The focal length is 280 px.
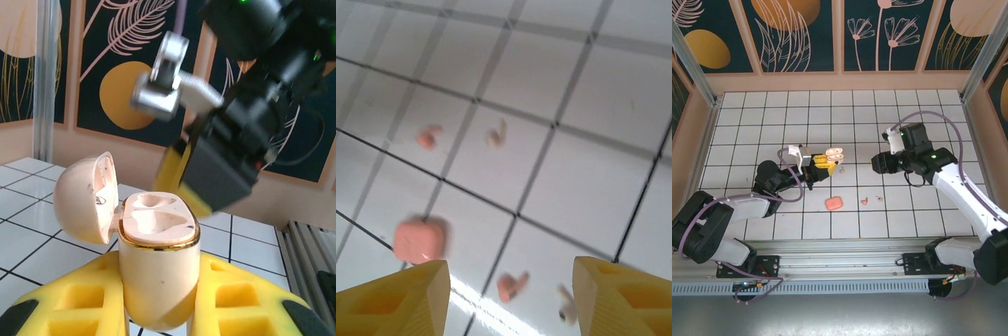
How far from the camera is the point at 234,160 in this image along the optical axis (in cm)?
21.5

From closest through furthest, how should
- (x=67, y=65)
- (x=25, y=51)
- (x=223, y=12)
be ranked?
(x=223, y=12) → (x=25, y=51) → (x=67, y=65)

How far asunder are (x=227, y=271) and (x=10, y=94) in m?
0.761

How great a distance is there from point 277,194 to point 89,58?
61.0 centimetres

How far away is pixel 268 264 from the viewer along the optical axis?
1.687 feet

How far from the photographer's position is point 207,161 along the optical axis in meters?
0.205

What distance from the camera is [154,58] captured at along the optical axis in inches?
27.64

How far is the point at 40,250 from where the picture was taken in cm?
42.5

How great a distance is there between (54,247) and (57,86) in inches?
20.30

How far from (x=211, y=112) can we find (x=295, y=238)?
0.527 m

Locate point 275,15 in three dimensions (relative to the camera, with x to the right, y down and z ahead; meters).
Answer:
(0.088, -0.124, 0.230)

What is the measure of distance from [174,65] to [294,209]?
61.1 centimetres

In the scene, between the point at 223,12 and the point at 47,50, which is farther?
the point at 47,50

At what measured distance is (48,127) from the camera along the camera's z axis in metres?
0.806

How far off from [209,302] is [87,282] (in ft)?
0.101

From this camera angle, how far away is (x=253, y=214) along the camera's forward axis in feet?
2.431

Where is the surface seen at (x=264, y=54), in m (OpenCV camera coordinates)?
(0.087, -0.102, 0.254)

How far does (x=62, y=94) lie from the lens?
2.566 feet

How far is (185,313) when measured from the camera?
0.071 m

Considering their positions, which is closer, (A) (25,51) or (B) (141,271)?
(B) (141,271)

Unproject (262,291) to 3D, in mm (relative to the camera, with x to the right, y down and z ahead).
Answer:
(23, 30, 68)

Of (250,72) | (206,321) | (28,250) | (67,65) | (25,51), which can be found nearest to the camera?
(206,321)

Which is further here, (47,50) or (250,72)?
(47,50)
